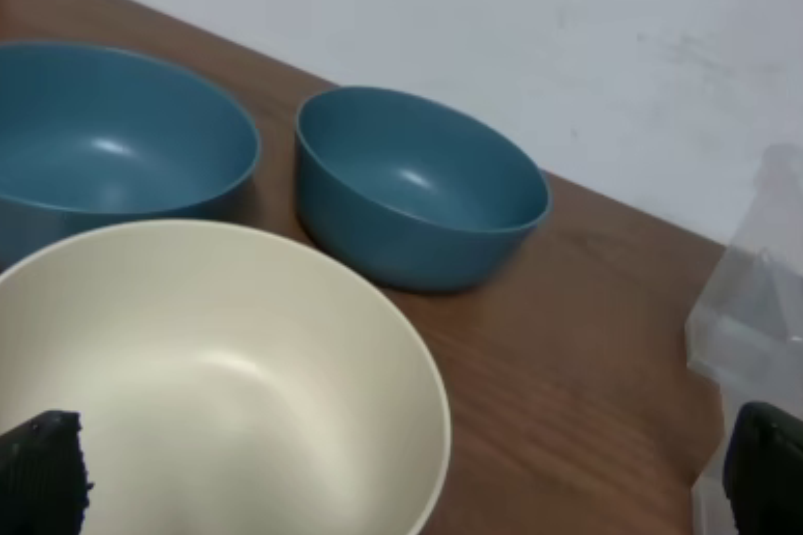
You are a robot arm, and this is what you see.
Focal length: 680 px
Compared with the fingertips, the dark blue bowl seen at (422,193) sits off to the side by 2.2 cm to the right.
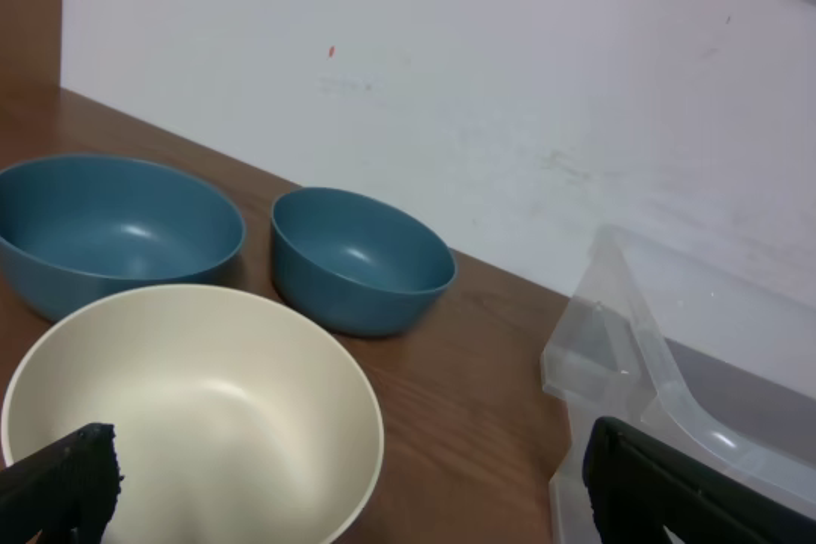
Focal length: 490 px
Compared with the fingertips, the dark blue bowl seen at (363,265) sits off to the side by 2.1 cm to the right.
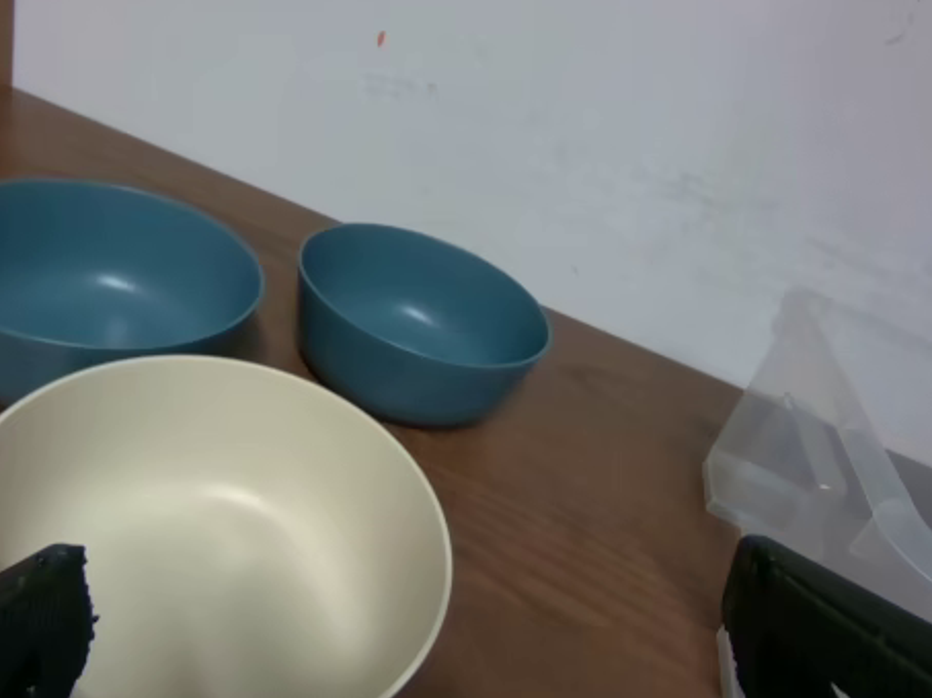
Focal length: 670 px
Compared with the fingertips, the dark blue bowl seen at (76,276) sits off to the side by 19.3 cm to the left.
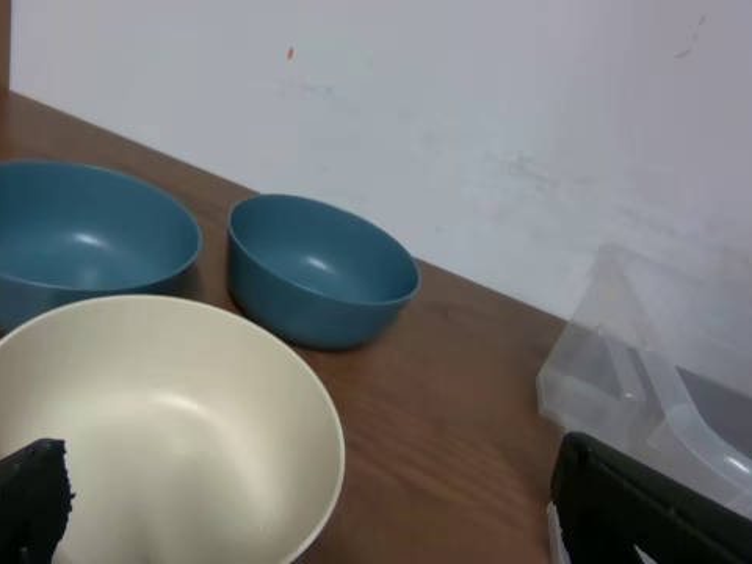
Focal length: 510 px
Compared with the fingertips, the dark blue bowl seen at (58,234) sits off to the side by 19.3 cm to the left.
